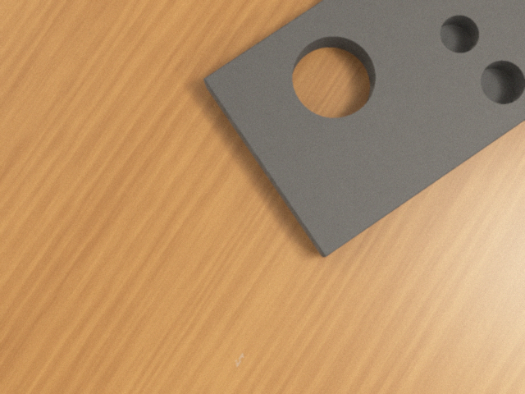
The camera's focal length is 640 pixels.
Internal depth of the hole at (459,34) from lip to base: 1.1 cm
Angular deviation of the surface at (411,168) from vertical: 90°
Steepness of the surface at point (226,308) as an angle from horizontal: 0°
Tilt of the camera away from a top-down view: 5°
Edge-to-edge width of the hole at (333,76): 3.4 cm
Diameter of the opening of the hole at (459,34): 1.6 cm
